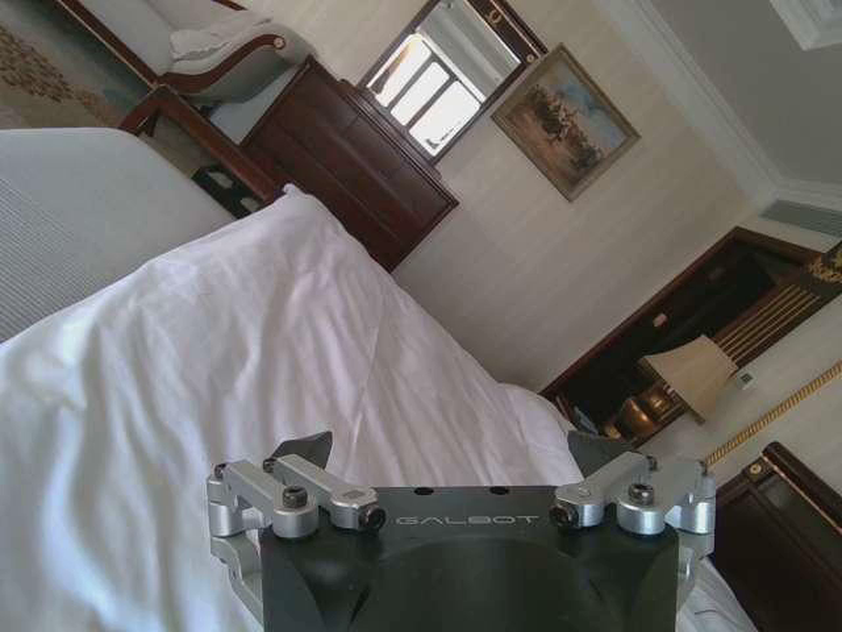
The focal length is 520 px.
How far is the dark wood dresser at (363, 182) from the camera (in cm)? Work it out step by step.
Physical span ≈ 114.0 cm
Endpoints: (277, 98), (422, 239)
Apparent span = √((422 − 277)² + (239 − 98)²) = 202 px
Distance from the camera = focal length × physical span ÷ apparent span = 520 × 114.0 ÷ 202 = 293.5 cm
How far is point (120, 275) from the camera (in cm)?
97.0
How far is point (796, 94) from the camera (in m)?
2.675
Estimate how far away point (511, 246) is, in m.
3.676
